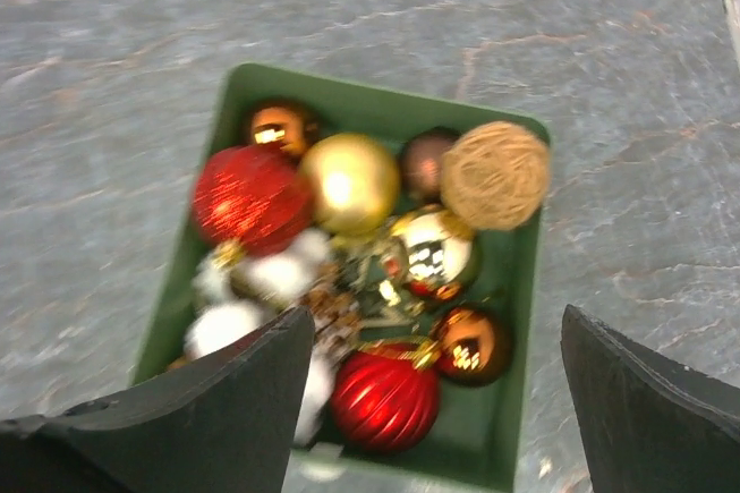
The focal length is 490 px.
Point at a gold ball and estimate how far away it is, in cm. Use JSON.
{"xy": [348, 166], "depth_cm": 26.3}
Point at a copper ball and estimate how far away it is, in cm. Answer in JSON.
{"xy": [424, 149], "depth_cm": 28.2}
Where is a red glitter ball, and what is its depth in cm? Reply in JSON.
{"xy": [251, 194], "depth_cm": 23.4}
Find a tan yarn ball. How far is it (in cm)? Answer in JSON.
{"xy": [494, 179], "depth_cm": 23.4}
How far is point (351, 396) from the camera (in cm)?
23.7
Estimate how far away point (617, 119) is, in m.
0.348
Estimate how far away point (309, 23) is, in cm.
34.2
